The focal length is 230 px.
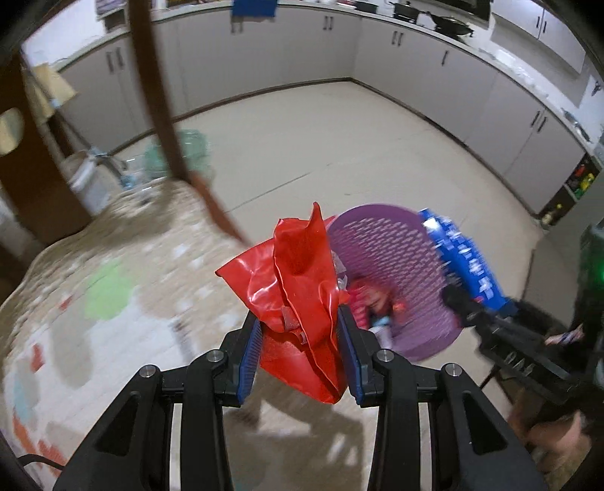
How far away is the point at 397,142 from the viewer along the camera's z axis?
119.2 centimetres

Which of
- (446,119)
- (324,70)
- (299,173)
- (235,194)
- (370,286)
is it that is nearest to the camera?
(370,286)

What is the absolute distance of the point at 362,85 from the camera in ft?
5.611

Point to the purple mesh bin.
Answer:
(396, 257)

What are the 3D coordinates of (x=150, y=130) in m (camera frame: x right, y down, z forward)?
(-0.933, -0.753, 1.074)

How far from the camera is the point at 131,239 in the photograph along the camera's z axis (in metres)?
0.238

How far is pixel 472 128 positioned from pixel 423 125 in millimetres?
391

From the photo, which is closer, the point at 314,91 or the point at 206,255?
the point at 206,255

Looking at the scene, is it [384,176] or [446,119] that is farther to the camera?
[446,119]

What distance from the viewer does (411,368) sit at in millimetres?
68

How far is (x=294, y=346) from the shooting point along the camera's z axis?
109mm

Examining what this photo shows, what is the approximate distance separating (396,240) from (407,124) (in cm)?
148.6

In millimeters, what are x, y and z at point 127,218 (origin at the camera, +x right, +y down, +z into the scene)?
(-235, -45, 249)

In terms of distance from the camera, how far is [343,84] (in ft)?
5.550

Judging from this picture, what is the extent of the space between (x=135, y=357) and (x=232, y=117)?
1405 millimetres

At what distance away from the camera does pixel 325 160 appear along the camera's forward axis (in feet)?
3.331

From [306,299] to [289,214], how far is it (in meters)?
0.731

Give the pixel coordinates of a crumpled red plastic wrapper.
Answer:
[298, 291]

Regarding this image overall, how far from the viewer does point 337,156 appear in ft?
3.411
